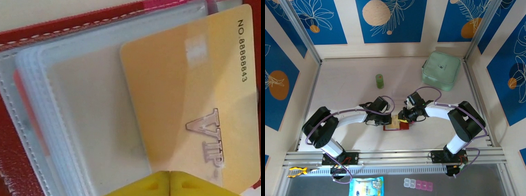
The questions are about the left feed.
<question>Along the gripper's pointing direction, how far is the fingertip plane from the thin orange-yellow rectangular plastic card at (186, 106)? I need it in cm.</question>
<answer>1.5 centimetres</answer>
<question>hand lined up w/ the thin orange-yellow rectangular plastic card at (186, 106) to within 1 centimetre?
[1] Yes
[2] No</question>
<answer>2</answer>
